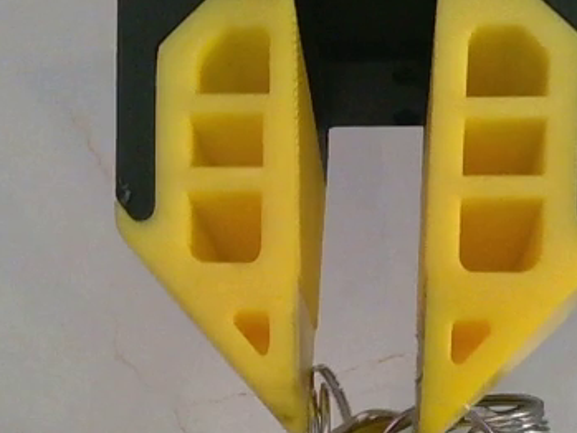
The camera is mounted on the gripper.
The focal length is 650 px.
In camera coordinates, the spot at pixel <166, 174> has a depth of 9.3 cm.
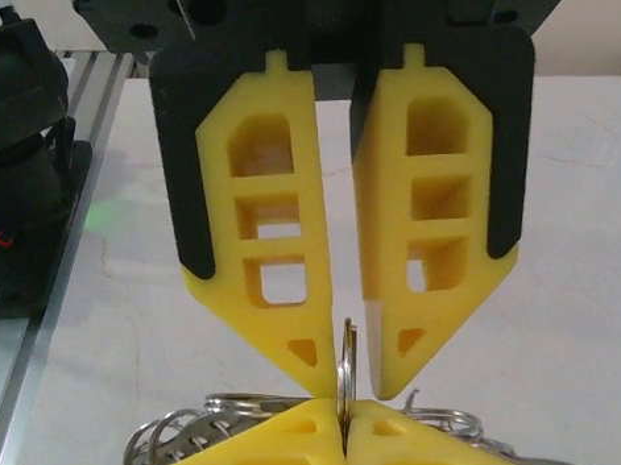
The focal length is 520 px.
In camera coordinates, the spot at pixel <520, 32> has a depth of 8.6 cm.
